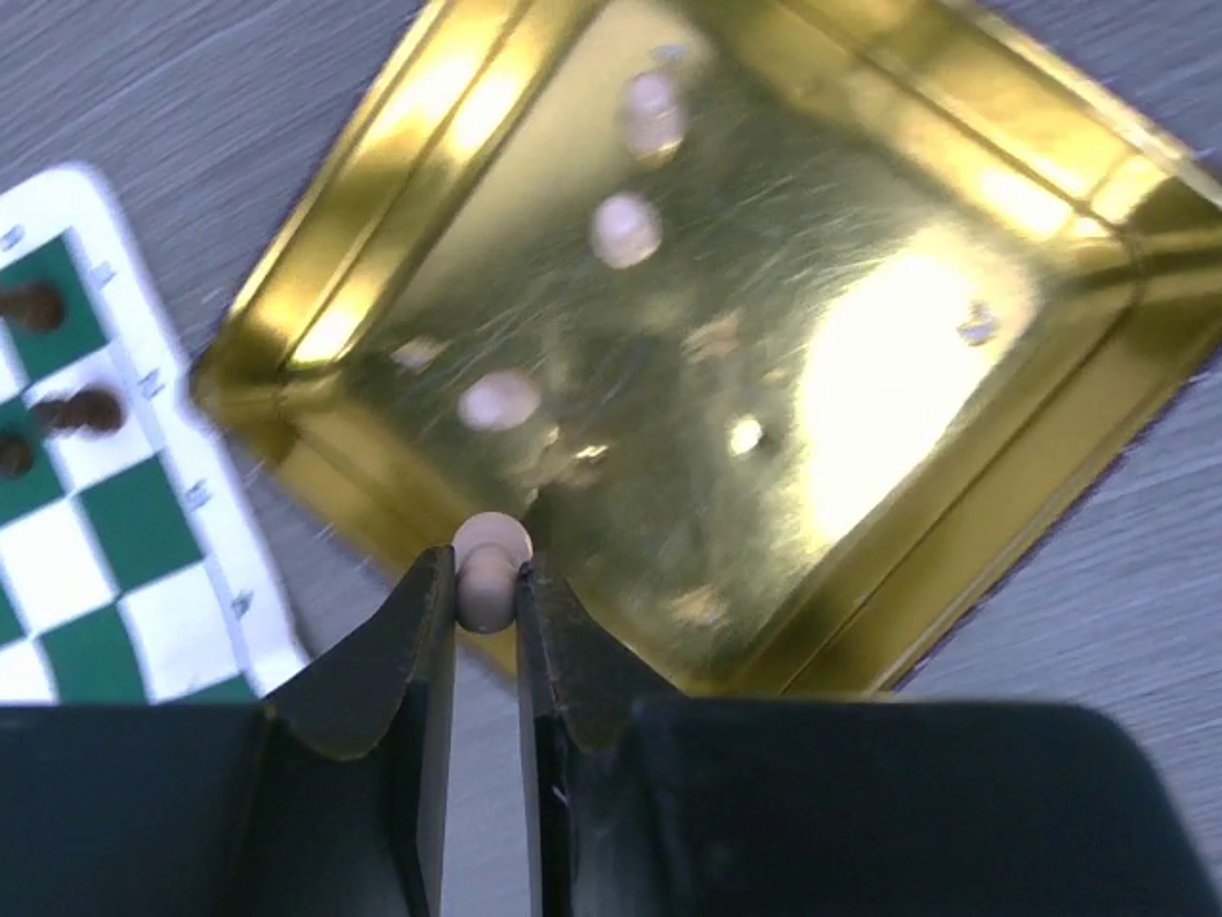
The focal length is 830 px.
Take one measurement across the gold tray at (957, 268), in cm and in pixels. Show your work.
Physical size: about 17.0 cm
Edge pixels: (381, 76), (1041, 531)
Size in the image = sqrt((1041 - 381)^2 + (531 - 76)^2) = 802 px
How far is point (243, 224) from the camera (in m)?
0.245
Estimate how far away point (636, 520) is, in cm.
22.8
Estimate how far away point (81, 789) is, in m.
0.032
